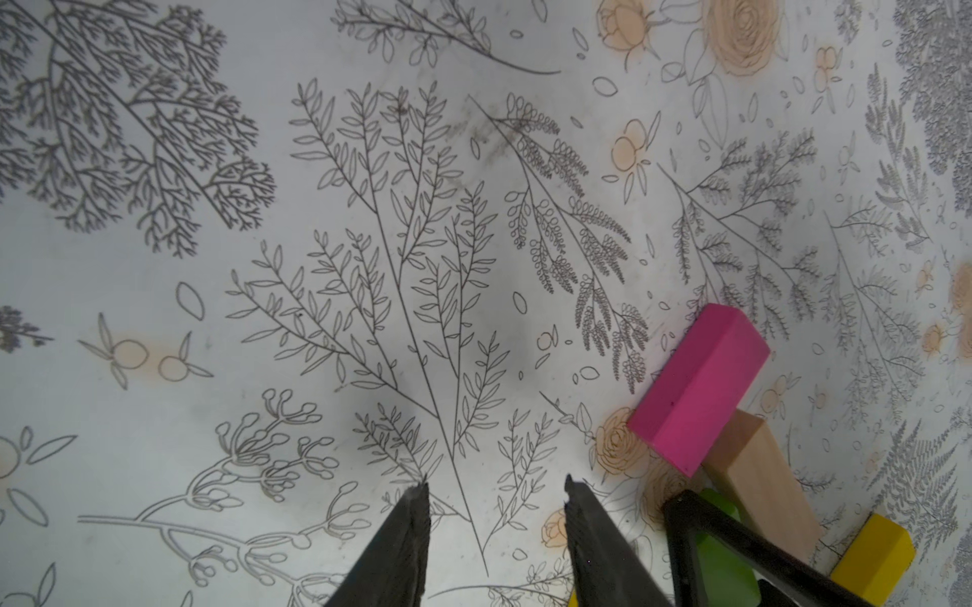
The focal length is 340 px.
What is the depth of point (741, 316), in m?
0.132
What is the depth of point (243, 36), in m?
0.081
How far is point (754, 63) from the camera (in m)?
0.133
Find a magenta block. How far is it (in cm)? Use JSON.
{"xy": [694, 388], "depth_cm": 13.0}
